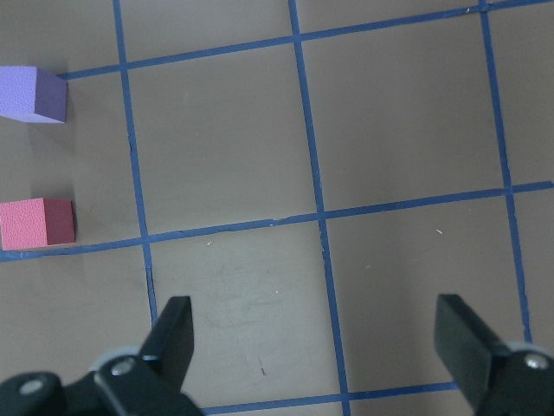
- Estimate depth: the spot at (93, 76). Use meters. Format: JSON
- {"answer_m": 0.556}
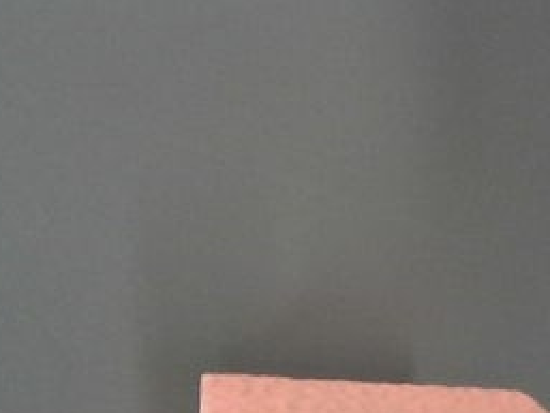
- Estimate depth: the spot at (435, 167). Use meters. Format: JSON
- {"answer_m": 0.194}
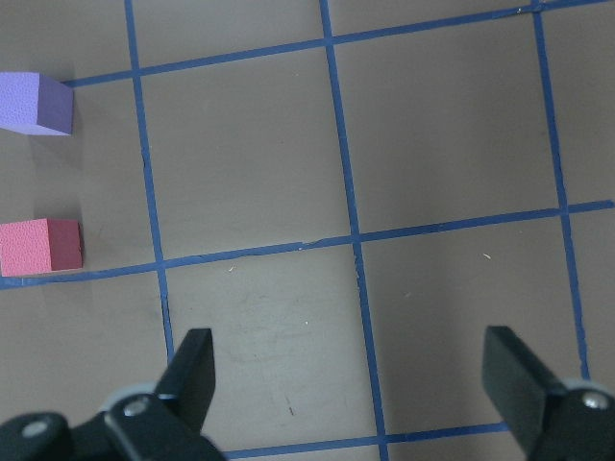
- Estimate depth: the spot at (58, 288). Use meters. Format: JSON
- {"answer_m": 0.555}
